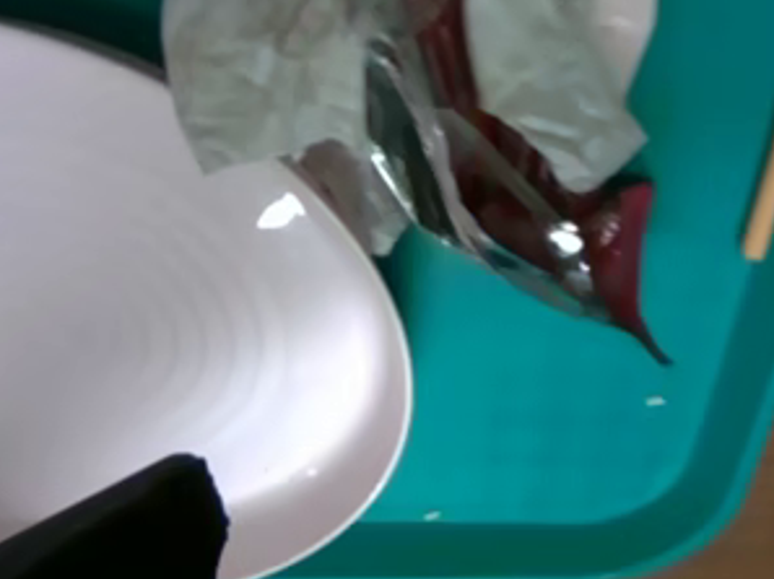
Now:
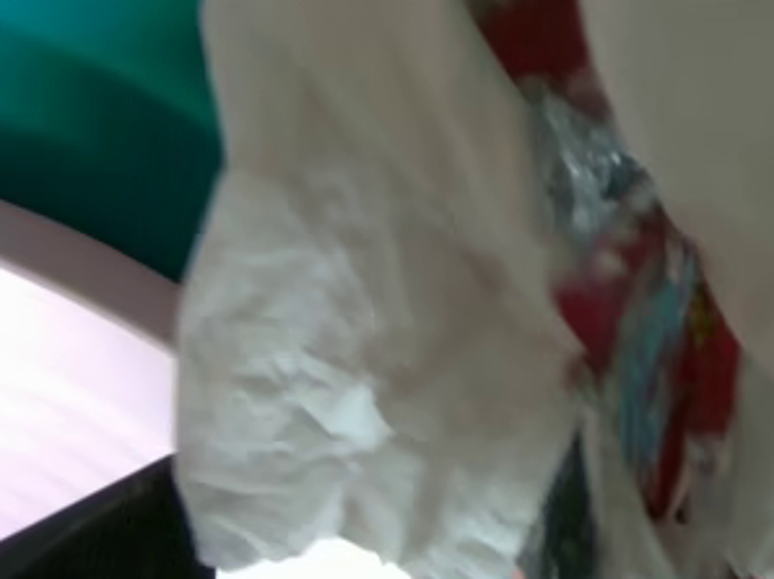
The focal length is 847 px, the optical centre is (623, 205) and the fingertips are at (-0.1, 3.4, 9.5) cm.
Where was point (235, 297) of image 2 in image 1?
[191, 11]
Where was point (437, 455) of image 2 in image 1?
[306, 64]
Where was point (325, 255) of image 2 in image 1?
out of view
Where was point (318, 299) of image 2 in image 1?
[235, 4]
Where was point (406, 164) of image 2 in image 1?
out of view
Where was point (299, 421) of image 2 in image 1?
[239, 81]
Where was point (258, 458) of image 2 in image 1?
[222, 104]
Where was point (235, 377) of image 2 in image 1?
[201, 57]
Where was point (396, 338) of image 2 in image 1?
[278, 12]
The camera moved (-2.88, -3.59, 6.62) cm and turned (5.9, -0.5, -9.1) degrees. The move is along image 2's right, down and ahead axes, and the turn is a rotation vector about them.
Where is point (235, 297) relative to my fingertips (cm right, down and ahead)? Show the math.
In image 1: (191, 11)
Lens distortion: small
With the camera's turn undone = (191, 11) rotated by (-5.9, 0.5, 9.1) degrees = (238, 38)
Disparity in y = 38 − 297 = -259 px
Pixels from centre = 38 − 205 = -167 px
Depth = (focal length × move down − pixels from centre × move ahead) ÷ disparity = (847 × (-3.59) − (-167) × 6.62) ÷ (-259) = (-3040.73 − (-1105.54)) ÷ (-259) = -1935.19 ÷ (-259) = 7.5 cm
Right of the camera = (x − centre x) × depth ÷ focal length = (235 − 623) × 7.5 ÷ 847 = -3.4 cm
Down from the camera = (y − centre y) × depth ÷ focal length = (297 − 205) × 7.5 ÷ 847 = 0.8 cm
Offset = (right, down, depth) − fingertips = (-3.4, 0.8, 7.5) − (-0.1, 3.4, 9.5) = (-3.3, -2.6, -2.0) cm
Between the fingers? no
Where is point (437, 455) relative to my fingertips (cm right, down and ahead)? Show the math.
In image 1: (306, 64)
Lens distortion: small
With the camera's turn undone = (306, 64) rotated by (-5.9, 0.5, 9.1) degrees = (338, 106)
Disparity in y = 106 − 455 = -349 px
Pixels from centre = 106 − 205 = -99 px
Depth = (focal length × move down − pixels from centre × move ahead) ÷ disparity = (847 × (-3.59) − (-99) × 6.62) ÷ (-349) = (-3040.73 − (-655.38)) ÷ (-349) = -2385.35 ÷ (-349) = 6.8 cm
Right of the camera = (x − centre x) × depth ÷ focal length = (437 − 623) × 6.8 ÷ 847 = -1.5 cm
Down from the camera = (y − centre y) × depth ÷ focal length = (455 − 205) × 6.8 ÷ 847 = 2.0 cm
Offset = (right, down, depth) − fingertips = (-1.5, 2.0, 6.8) − (-0.1, 3.4, 9.5) = (-1.4, -1.4, -2.7) cm
Between the fingers? no
